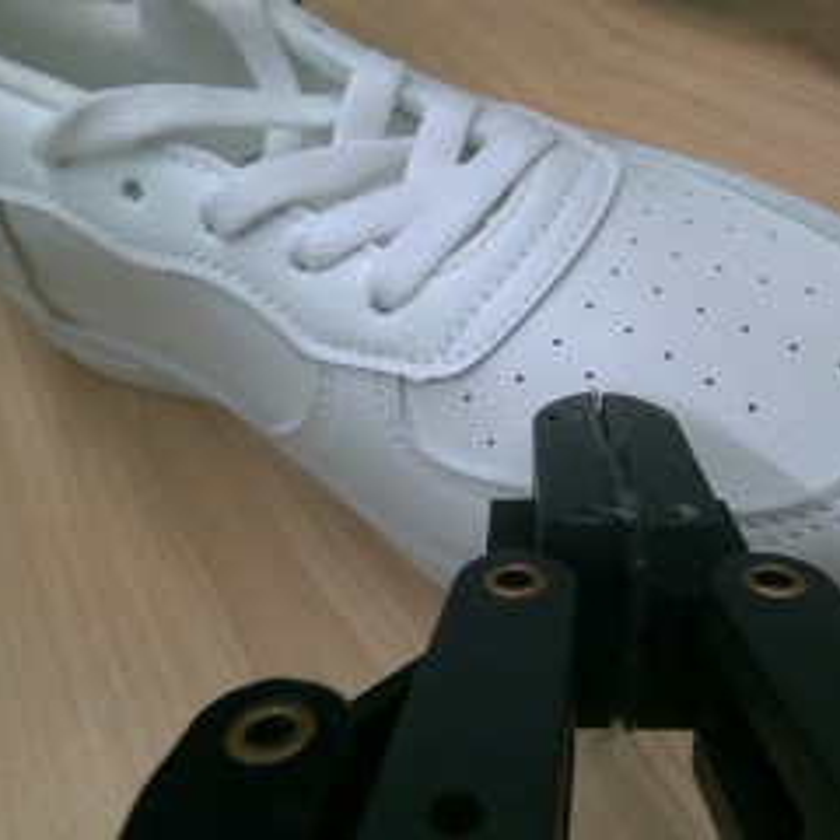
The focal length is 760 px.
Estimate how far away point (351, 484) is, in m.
0.142
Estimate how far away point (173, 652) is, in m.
0.178
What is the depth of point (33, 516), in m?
0.214
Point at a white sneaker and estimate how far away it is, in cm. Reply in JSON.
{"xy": [320, 243], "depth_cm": 13.3}
